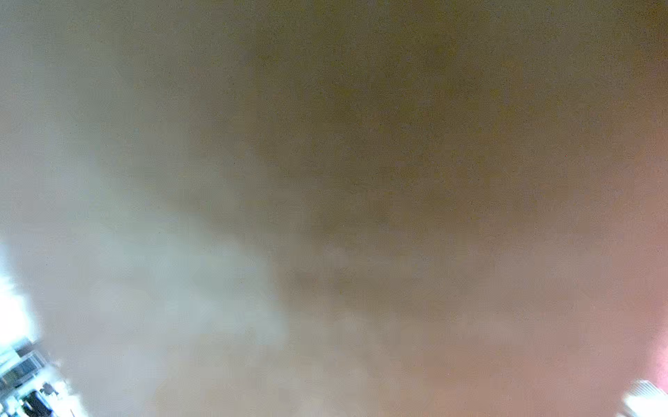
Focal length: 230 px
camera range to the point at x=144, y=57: 2.4 centimeters
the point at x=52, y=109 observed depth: 2.5 centimeters
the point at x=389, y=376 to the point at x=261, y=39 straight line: 4.6 centimeters
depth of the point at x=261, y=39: 2.2 centimeters
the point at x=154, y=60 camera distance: 2.5 centimeters
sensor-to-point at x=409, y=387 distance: 3.9 centimeters
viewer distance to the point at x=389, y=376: 3.8 centimeters
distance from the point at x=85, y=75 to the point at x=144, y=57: 1.0 centimeters
